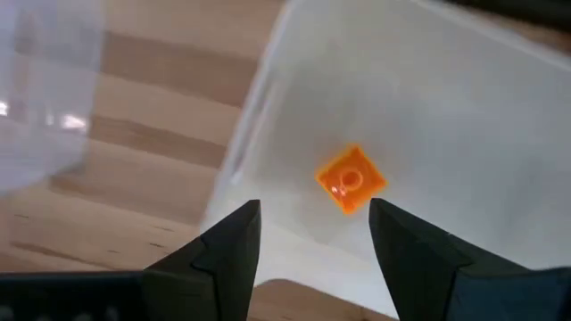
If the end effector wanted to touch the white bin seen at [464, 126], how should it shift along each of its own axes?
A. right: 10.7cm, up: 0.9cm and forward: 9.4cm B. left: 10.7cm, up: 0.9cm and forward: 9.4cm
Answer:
A
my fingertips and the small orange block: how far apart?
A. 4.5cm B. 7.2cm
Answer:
B
